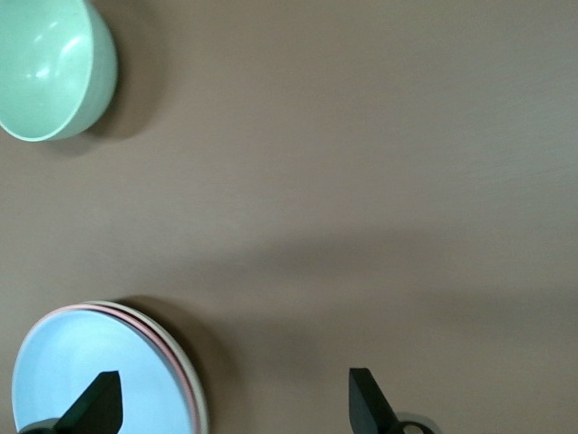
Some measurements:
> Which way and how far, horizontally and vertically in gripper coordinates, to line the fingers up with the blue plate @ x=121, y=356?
left 11.0 centimeters, then down 6.6 centimeters
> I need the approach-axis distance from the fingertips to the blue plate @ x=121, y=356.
16.9 centimeters
